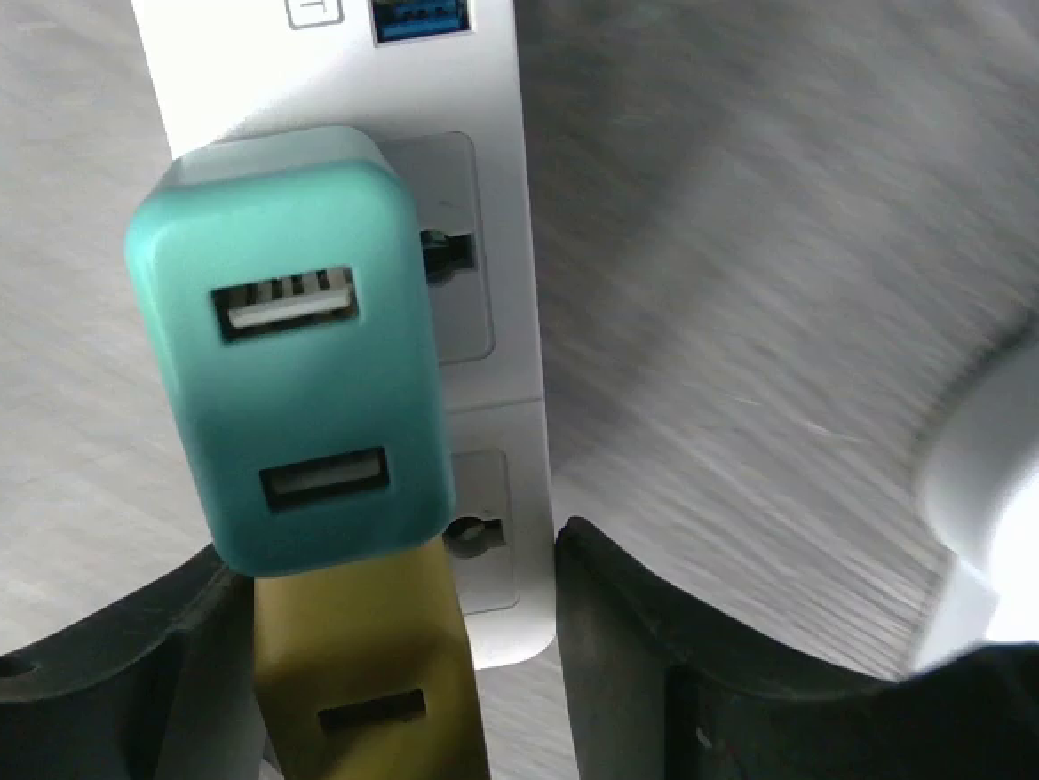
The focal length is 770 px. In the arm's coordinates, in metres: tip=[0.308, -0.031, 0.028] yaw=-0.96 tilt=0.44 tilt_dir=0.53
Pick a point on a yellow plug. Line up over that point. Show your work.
Yellow plug: pixel (366, 692)
Going straight down, the gripper lands at: (417, 528)
Error right in the image ≈ -0.008 m
Error up in the image ≈ 0.010 m (measured in the arm's xy plane; from this camera angle, the point appears below the landing spot)
Image right, in the arm's axes = (cos(yaw), sin(yaw)) = (cos(-0.96), sin(-0.96)) = (0.574, -0.819)
Image up, in the arm's axes = (-sin(yaw), cos(yaw)) = (0.819, 0.574)
Move = error right * image right + error up * image up = -0.008 * (0.574, -0.819) + 0.010 * (0.819, 0.574) = (0.004, 0.012) m
Target = tip + move = (0.308, -0.031) + (0.004, 0.012) = (0.312, -0.019) m
Distance to move = sqrt(0.004^2 + 0.012^2) = 0.013 m
Lined up before the move (within 0.02 m)? 0.013 < 0.02, so yes
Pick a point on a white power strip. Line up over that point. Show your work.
White power strip: pixel (267, 66)
Going straight down, the gripper lands at: (417, 528)
Error right in the image ≈ -0.018 m
Error up in the image ≈ 0.080 m
Image right, in the arm's axes = (cos(yaw), sin(yaw)) = (cos(-0.96), sin(-0.96)) = (0.574, -0.819)
Image up, in the arm's axes = (-sin(yaw), cos(yaw)) = (0.819, 0.574)
Move = error right * image right + error up * image up = -0.018 * (0.574, -0.819) + 0.080 * (0.819, 0.574) = (0.055, 0.061) m
Target = tip + move = (0.308, -0.031) + (0.055, 0.061) = (0.363, 0.030) m
Distance to move = sqrt(0.055^2 + 0.061^2) = 0.082 m
Lined up before the move (within 0.02 m)? 0.082 >= 0.02, so no
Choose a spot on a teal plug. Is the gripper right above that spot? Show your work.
Teal plug: pixel (272, 247)
Going straight down, the gripper lands at: (417, 528)
Error right in the image ≈ -0.014 m
Error up in the image ≈ 0.066 m
Image right, in the arm's axes = (cos(yaw), sin(yaw)) = (cos(-0.96), sin(-0.96)) = (0.574, -0.819)
Image up, in the arm's axes = (-sin(yaw), cos(yaw)) = (0.819, 0.574)
Move = error right * image right + error up * image up = -0.014 * (0.574, -0.819) + 0.066 * (0.819, 0.574) = (0.046, 0.049) m
Target = tip + move = (0.308, -0.031) + (0.046, 0.049) = (0.354, 0.018) m
Distance to move = sqrt(0.046^2 + 0.049^2) = 0.067 m
Lined up (within 0.02 m)? 0.067 >= 0.02, so no
